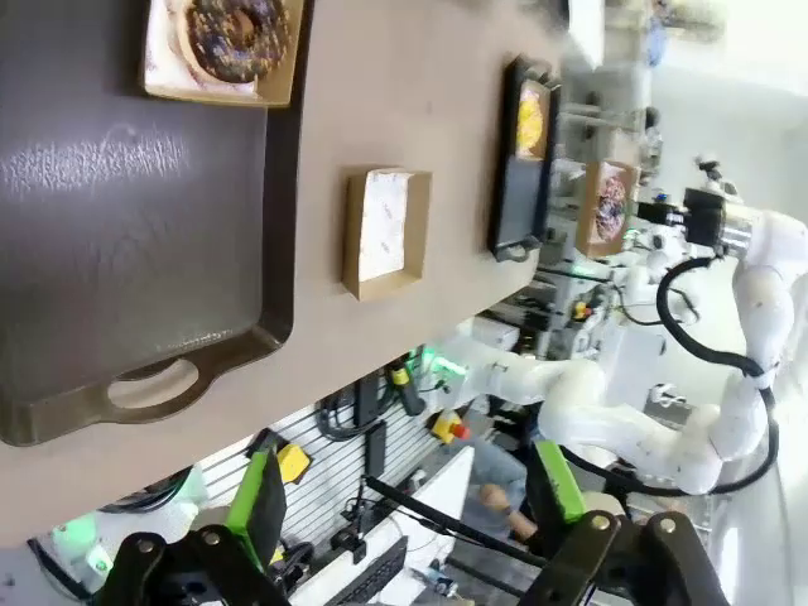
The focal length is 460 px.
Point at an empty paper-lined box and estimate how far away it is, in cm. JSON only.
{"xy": [386, 230], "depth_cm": 55.5}
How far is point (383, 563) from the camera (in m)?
1.020
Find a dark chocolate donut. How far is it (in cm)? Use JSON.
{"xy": [234, 32], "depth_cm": 26.6}
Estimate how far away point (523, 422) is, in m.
3.178
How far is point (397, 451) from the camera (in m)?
1.070
